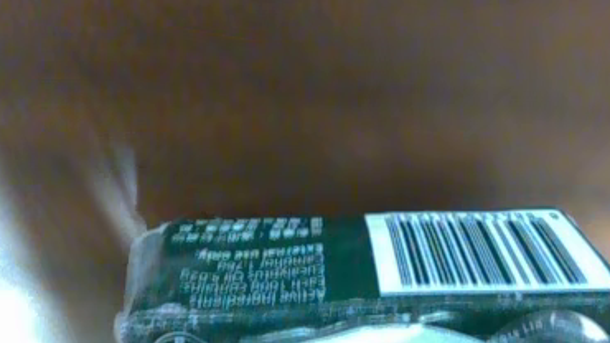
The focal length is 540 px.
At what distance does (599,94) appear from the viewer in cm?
8.8

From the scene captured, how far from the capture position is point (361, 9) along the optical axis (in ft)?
0.245

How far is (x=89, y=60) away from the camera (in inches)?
2.83

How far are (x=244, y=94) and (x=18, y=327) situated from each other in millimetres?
52

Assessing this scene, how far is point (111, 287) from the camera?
87 mm

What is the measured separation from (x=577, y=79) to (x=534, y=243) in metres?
0.034

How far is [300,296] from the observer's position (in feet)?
0.199

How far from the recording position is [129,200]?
81mm

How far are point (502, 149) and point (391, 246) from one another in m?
0.035

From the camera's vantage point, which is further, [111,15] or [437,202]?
[437,202]

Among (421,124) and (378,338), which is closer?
(378,338)

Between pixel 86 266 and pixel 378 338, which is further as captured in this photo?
pixel 86 266

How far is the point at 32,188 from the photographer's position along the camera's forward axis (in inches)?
3.06

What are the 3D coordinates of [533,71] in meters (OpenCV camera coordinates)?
(0.036, -0.016, 0.083)

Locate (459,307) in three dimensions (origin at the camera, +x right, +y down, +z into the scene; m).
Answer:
(0.017, 0.015, 0.058)

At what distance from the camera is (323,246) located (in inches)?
2.64

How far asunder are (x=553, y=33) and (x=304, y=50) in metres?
0.039

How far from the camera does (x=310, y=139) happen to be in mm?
82

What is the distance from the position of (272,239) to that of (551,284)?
1.36 inches

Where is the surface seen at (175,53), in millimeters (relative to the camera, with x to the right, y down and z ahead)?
(-17, -15, 73)
